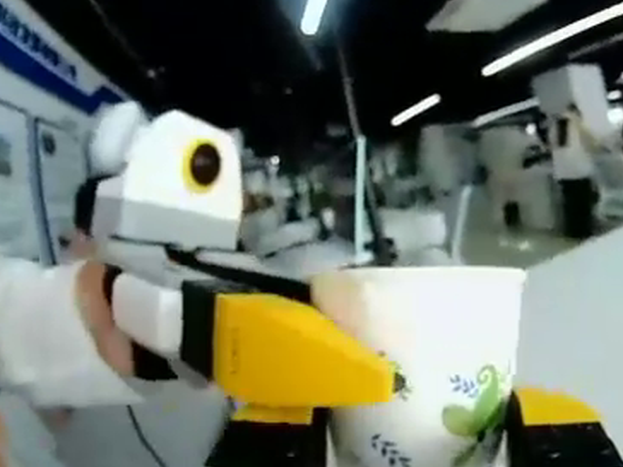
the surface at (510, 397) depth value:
0.09m.
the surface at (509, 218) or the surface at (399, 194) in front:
The surface at (509, 218).
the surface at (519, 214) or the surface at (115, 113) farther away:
The surface at (519, 214).
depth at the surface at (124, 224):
0.15m.
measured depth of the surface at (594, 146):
2.35m.
